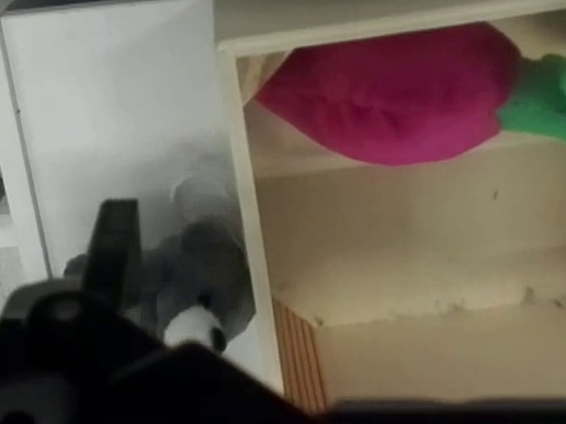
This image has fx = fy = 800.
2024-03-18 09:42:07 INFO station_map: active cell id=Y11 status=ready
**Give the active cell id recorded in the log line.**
The active cell id is Y11.

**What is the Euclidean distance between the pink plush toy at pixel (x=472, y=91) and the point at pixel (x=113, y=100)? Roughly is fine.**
That's roughly 12 centimetres.

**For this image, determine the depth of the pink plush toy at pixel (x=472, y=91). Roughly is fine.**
20 centimetres.

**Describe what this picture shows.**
A blurry dark gripper is in front of a pale open compartment holding a bright pink soft item with a green end, beside a shiny greyish-white panel.

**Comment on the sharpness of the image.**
Soft and somewhat blurry.

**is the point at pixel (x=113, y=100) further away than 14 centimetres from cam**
yep

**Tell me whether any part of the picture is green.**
Yes, there is some green at the right edge.

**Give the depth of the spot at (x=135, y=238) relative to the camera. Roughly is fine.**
14 centimetres.

